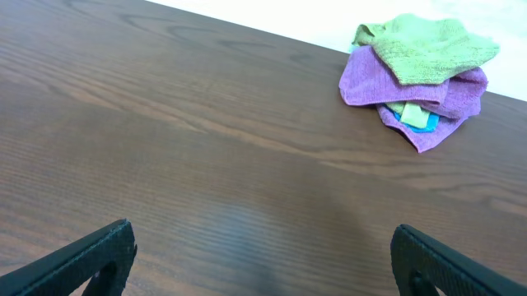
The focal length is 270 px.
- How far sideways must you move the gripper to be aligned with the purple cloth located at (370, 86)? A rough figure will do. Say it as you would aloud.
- Seventeen centimetres right.
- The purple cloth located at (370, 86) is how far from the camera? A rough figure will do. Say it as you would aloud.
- Forty-one centimetres.
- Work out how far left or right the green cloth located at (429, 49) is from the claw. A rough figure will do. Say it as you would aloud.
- Twenty-four centimetres right.
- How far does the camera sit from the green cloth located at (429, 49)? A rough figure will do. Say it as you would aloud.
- Thirty-eight centimetres.
